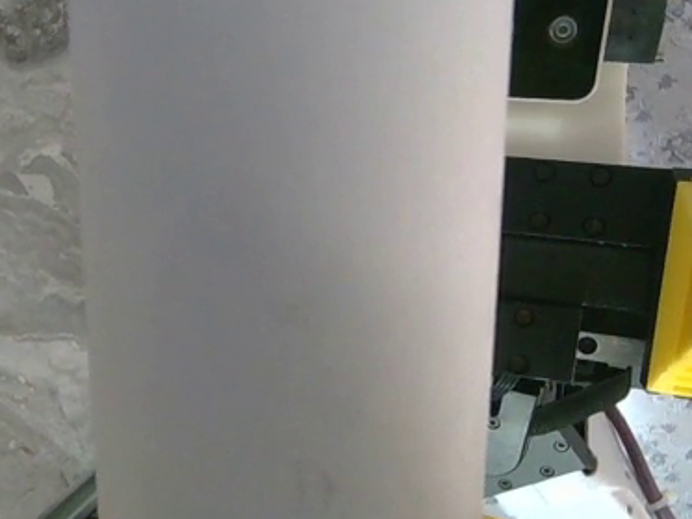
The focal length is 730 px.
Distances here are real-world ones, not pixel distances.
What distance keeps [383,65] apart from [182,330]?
21mm

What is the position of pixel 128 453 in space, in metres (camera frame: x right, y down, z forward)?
(-0.015, 0.014, 0.050)

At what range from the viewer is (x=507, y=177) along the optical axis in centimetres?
22.9

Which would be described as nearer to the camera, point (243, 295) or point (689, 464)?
point (243, 295)

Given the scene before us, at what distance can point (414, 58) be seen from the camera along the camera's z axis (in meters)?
0.046

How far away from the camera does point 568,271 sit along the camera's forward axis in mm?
228

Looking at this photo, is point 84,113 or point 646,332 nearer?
point 84,113

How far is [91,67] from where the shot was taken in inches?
1.91

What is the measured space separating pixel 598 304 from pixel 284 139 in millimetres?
202

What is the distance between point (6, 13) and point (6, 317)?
7.96 inches

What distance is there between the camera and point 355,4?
0.044 metres

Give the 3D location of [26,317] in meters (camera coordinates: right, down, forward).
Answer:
(-0.210, 0.038, 0.463)

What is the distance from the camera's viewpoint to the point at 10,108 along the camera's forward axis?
0.464m

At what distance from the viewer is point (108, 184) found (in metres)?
0.049

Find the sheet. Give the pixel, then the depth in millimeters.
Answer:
(288, 195), 45 millimeters

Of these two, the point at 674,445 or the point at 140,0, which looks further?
the point at 674,445

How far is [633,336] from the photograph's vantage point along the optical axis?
23.3cm
